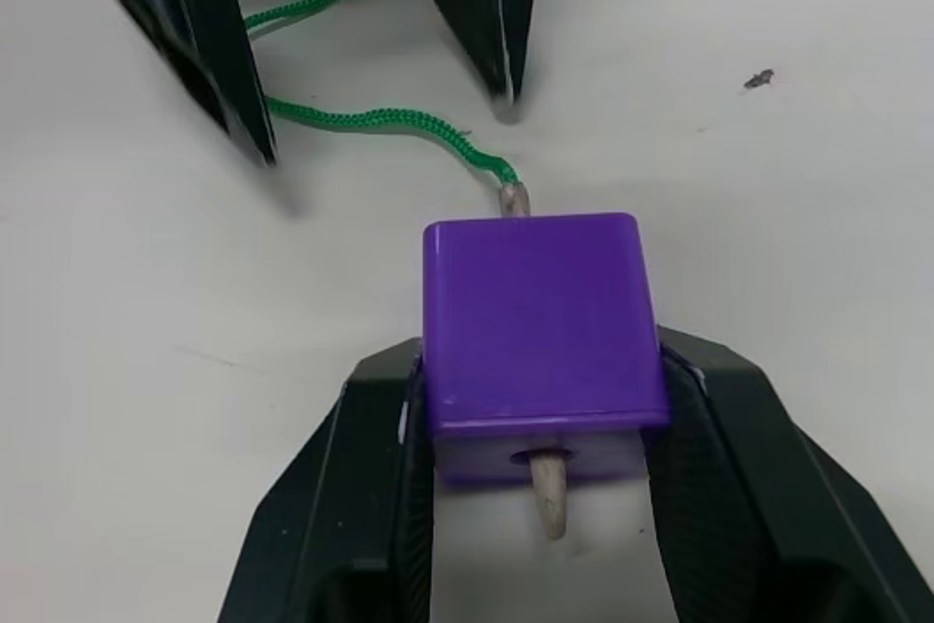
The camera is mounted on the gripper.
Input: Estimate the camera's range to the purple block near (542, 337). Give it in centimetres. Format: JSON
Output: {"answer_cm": 8.5}
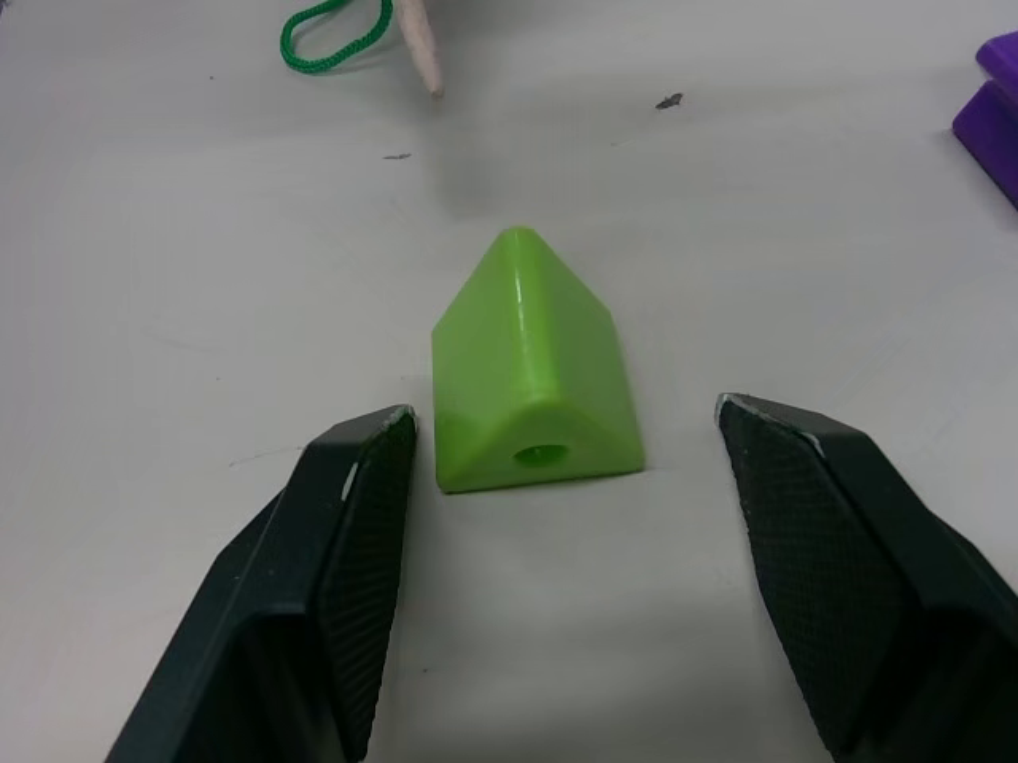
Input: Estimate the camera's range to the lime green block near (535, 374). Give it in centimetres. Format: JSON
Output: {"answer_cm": 8.1}
